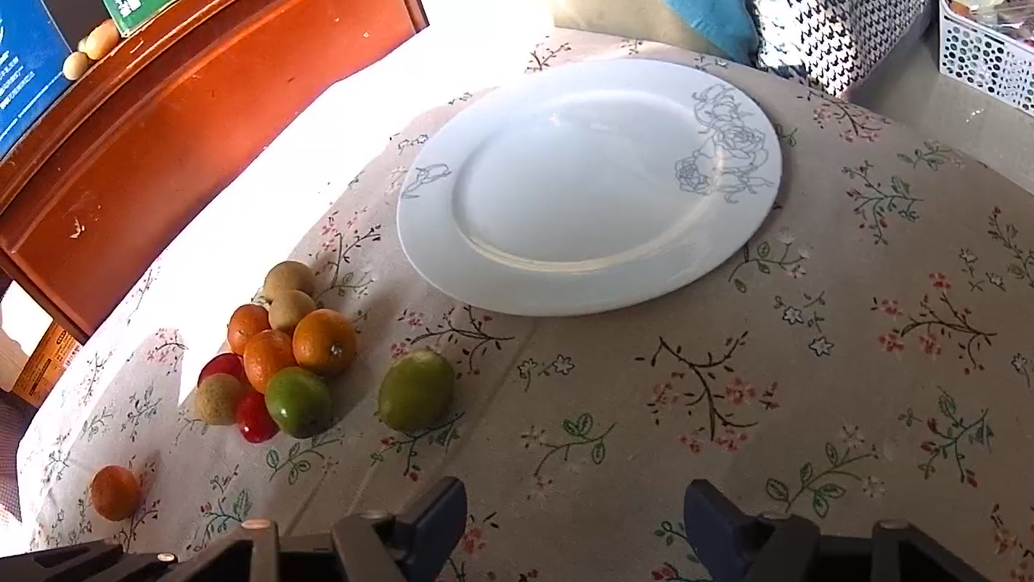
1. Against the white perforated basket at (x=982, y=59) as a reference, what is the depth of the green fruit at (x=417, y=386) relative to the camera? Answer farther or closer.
Closer
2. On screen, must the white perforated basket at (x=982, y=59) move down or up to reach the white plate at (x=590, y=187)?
Down
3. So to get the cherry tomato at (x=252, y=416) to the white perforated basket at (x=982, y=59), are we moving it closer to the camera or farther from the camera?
Farther
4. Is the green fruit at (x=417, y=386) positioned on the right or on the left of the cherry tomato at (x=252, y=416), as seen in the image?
Right
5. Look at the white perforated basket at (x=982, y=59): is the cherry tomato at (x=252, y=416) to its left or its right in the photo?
Left
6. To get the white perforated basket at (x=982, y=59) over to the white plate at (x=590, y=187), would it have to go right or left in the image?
Left
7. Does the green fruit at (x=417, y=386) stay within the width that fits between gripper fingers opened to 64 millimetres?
Yes
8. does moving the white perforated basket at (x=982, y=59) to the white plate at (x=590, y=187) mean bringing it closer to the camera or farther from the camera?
Closer
